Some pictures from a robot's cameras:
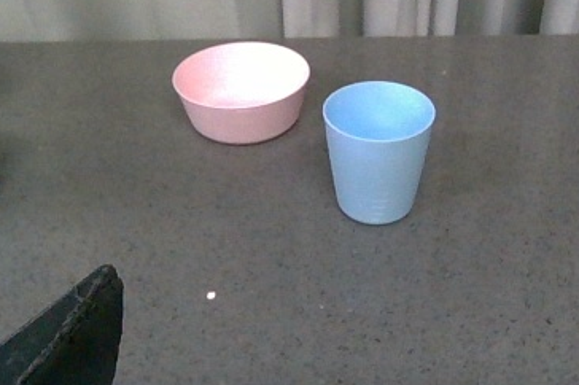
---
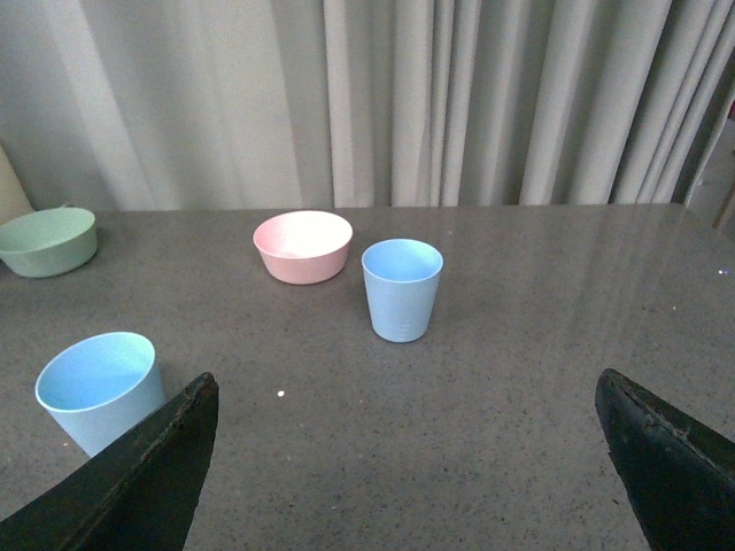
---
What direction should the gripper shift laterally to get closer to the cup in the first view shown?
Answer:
right
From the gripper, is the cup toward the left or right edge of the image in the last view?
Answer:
left
